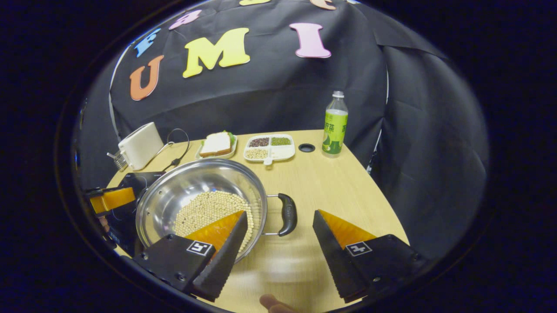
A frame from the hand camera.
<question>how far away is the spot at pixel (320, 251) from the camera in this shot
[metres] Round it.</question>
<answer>around 0.18 metres</answer>
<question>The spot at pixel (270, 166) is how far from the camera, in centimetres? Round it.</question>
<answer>around 40 centimetres</answer>
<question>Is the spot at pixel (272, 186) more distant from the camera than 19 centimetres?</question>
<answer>yep</answer>
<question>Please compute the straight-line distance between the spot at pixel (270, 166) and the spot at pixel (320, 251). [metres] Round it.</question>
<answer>around 0.28 metres</answer>
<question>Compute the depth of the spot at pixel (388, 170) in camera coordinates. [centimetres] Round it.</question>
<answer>around 63 centimetres</answer>
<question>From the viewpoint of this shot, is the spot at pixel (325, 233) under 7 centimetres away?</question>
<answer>nope</answer>
